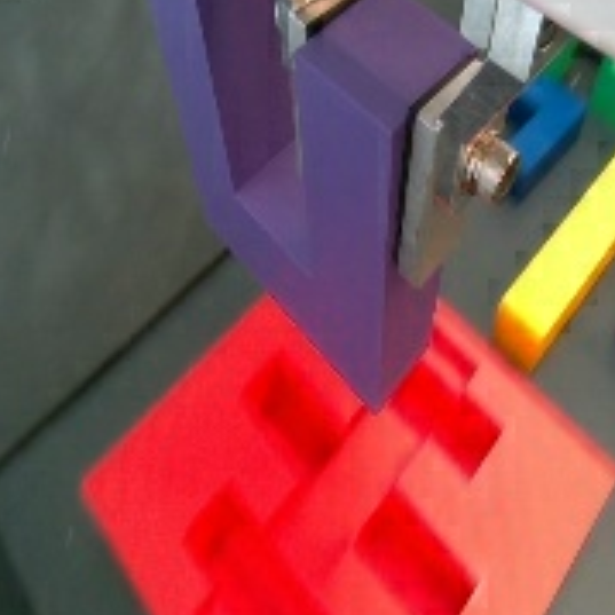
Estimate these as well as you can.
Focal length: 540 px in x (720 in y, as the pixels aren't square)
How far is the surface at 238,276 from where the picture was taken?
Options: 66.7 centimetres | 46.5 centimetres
46.5 centimetres
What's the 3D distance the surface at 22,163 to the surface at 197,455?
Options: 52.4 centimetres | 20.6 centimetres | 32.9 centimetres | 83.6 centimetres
20.6 centimetres
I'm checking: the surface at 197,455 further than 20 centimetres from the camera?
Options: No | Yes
Yes
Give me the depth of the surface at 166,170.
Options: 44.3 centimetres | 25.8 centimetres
44.3 centimetres
